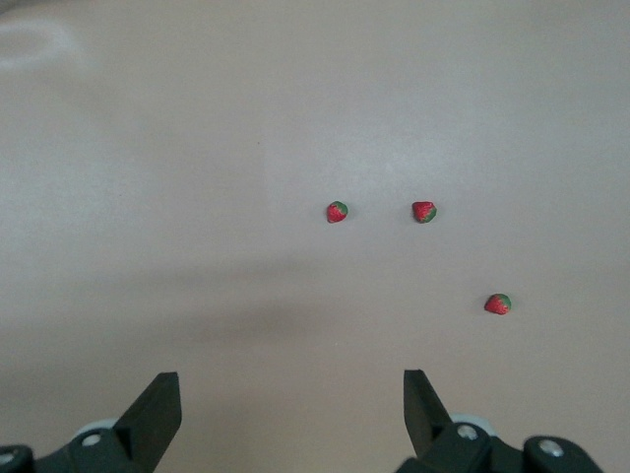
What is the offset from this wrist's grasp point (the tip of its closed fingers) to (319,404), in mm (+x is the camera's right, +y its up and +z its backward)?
(14, -227, -491)

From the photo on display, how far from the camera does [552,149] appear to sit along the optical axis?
0.598 meters

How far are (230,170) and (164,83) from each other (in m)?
0.175

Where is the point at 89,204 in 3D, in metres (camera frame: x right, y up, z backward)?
(-0.382, 0.056, -0.632)

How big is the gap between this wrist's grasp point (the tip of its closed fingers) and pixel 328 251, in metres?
0.465

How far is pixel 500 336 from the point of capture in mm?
631

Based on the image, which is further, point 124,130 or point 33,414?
point 33,414

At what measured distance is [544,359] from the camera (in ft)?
2.076

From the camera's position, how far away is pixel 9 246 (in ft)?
2.109

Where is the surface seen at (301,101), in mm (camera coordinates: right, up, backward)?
(-25, 218, -605)

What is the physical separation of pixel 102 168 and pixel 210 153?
0.600ft

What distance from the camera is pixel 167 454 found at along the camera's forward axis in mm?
672

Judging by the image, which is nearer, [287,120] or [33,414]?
[287,120]

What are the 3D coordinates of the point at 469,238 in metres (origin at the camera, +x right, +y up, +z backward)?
(0.246, -0.001, -0.617)

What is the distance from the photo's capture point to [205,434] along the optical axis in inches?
26.24

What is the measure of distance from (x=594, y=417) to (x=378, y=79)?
0.669 m

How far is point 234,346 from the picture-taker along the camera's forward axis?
64.8cm

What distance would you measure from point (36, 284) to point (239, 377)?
38.4cm

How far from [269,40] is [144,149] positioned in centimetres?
26.7

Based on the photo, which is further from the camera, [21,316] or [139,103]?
[21,316]

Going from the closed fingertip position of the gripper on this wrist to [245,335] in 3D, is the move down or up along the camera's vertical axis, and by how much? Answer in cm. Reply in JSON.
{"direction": "down", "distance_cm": 10.5}

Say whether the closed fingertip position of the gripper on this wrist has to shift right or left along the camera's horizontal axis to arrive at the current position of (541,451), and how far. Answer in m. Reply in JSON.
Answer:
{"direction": "right", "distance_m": 0.067}

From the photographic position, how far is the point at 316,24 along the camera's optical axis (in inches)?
23.30

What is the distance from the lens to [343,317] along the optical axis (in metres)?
0.637

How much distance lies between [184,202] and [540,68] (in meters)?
0.603
